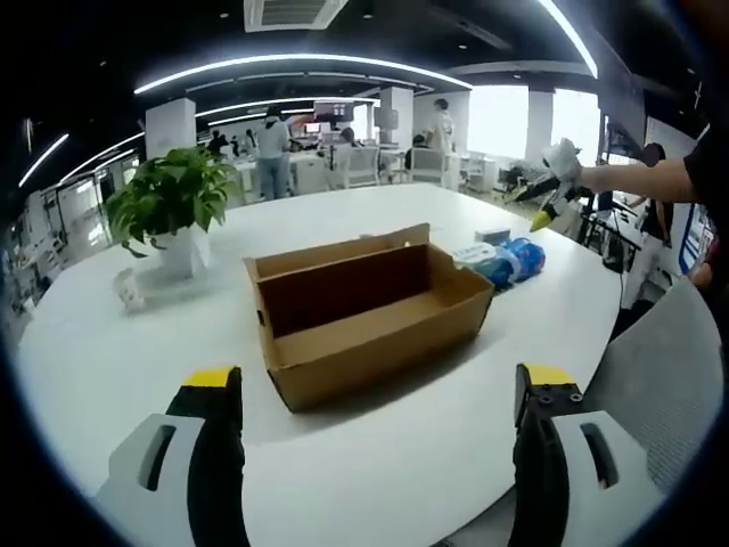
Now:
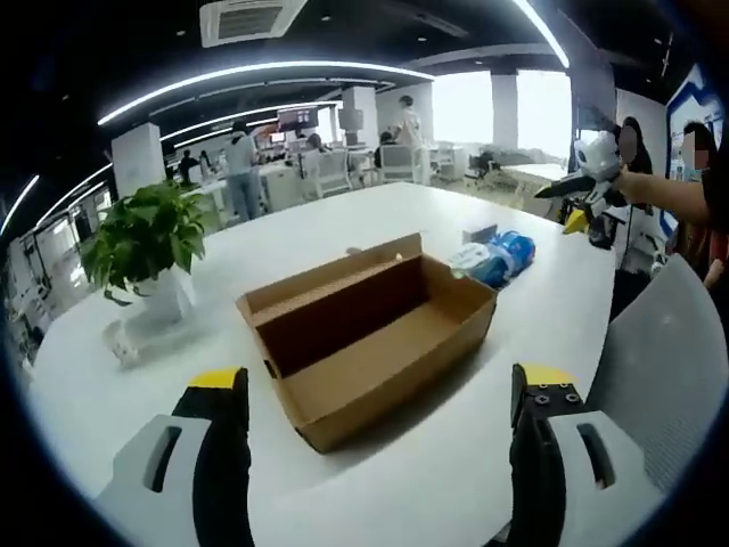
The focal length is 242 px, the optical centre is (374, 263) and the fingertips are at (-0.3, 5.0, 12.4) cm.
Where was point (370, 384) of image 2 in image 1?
[350, 344]
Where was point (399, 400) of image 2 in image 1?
[377, 372]
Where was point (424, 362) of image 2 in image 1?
[405, 337]
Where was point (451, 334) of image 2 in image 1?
[437, 314]
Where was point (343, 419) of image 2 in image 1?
[319, 378]
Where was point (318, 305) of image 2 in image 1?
[320, 274]
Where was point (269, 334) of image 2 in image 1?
[269, 291]
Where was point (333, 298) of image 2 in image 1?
[335, 269]
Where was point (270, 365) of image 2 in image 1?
[262, 314]
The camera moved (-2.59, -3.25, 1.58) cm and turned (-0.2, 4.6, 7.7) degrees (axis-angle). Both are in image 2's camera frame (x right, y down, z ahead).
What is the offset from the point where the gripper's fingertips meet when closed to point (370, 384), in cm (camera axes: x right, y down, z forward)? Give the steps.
Same point in image 1: (350, 344)
Lens distortion: too large to triangulate
Depth ~ 29.1 cm
Right of the camera ~ -0.5 cm
Down from the camera ~ 15.9 cm
Offset = (right, down, depth) - fingertips = (-0.5, 15.9, 29.1) - (-0.3, 5.0, 12.4) = (-0.2, 10.9, 16.7) cm
Is that point where the fingertips would close? no
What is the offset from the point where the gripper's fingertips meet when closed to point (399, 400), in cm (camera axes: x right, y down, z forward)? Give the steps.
Same point in image 1: (377, 372)
Lens distortion: too large to triangulate
Depth ~ 23.9 cm
Right of the camera ~ 2.8 cm
Down from the camera ~ 15.4 cm
Offset = (right, down, depth) - fingertips = (2.8, 15.4, 23.9) - (-0.3, 5.0, 12.4) = (3.1, 10.4, 11.5) cm
Is that point where the fingertips would close? no
